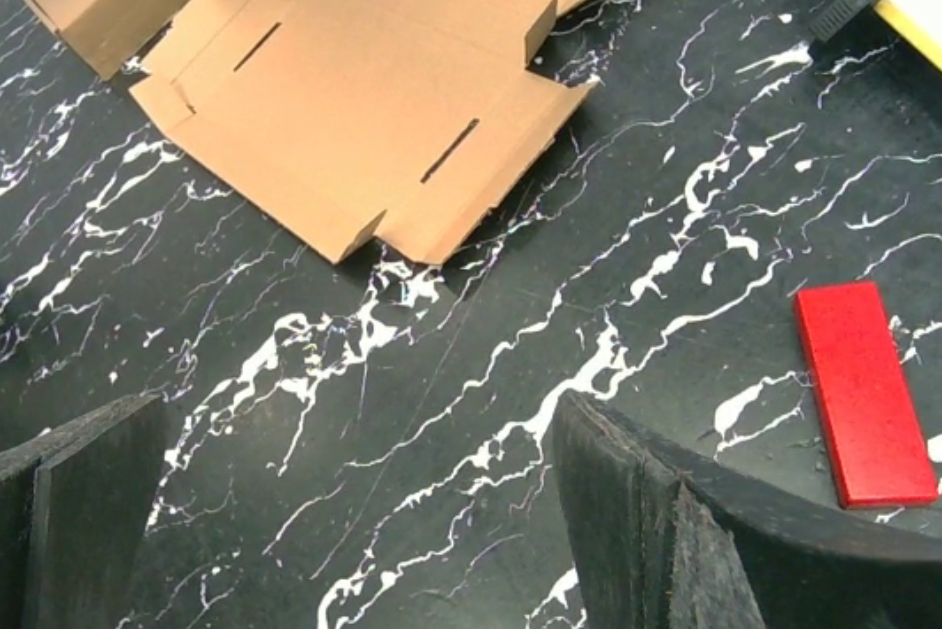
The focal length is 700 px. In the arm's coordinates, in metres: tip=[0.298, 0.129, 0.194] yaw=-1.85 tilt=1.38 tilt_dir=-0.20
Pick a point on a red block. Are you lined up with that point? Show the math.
Red block: pixel (879, 458)
Where the gripper would land if it went straight down: (519, 552)
Error right in the image ≈ 0.137 m
Error up in the image ≈ 0.019 m
Image right, in the arm's axes = (cos(yaw), sin(yaw)) = (cos(-1.85), sin(-1.85)) = (-0.276, -0.961)
Image up, in the arm's axes = (-sin(yaw), cos(yaw)) = (0.961, -0.276)
Move = error right × image right + error up × image up = 0.137 × (-0.276, -0.961) + 0.019 × (0.961, -0.276) = (-0.020, -0.137) m
Goal = tip + move = (0.298, 0.129) + (-0.020, -0.137) = (0.278, -0.008) m
Length of the move = √((-0.020)² + (-0.137)²) = 0.138 m
Lined up (within 0.02 m)? 0.138 ≥ 0.02, so no
